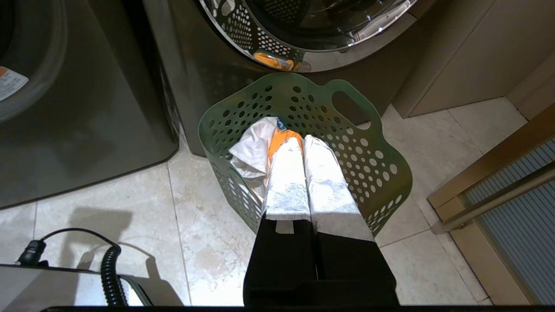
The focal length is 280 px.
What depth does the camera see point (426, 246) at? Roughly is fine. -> 0.77m
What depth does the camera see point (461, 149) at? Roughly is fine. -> 0.95m
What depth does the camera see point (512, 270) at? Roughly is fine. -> 0.64m
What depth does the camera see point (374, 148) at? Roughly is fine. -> 0.58m
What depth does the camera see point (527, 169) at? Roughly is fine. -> 0.57m
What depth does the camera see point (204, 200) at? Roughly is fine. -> 0.75m
